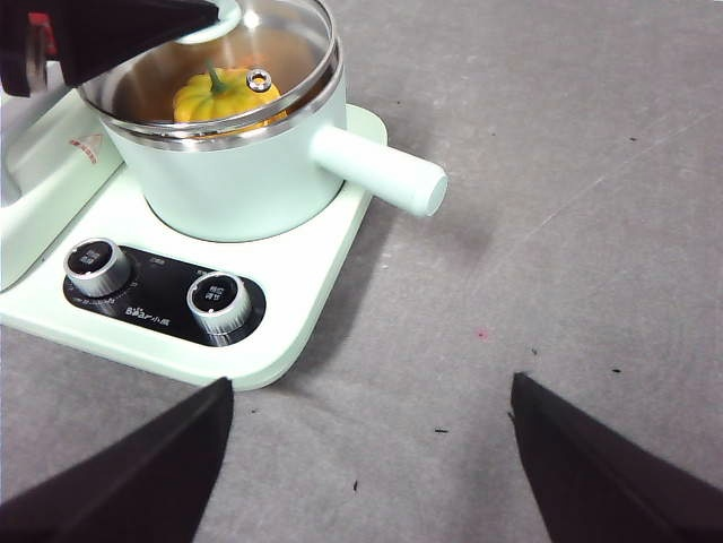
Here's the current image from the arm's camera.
how far ahead along the gripper direction is the lid at x=282, y=40
Tell me briefly.
Roughly 29.7 cm.
Q: in the gripper frame, how should the end effector translate to align with the lid at x=282, y=40? Tell me briefly.
That's 6.3 cm to the left and 9.3 cm up.
